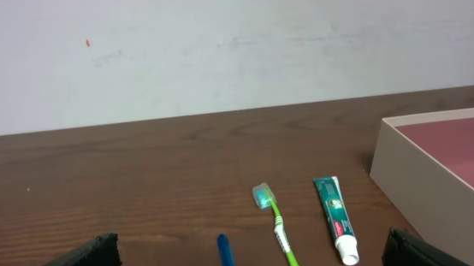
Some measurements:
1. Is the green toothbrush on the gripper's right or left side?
right
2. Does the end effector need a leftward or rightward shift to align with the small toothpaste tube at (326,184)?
right
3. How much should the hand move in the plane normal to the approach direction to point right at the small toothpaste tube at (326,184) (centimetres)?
right by 10.6 cm, down by 13.3 cm
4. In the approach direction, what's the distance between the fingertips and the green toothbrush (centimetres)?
22.8 cm
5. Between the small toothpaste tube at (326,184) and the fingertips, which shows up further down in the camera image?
the fingertips
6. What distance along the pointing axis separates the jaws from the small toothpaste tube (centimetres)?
23.8 cm
